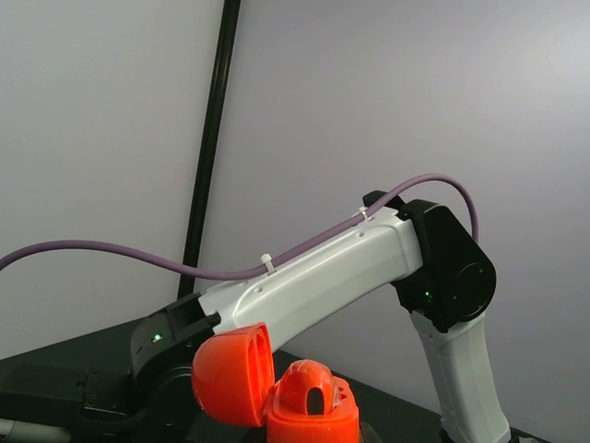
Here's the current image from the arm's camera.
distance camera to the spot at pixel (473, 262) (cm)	33.4
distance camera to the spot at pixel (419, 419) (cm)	77.0
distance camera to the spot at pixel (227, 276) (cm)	32.0
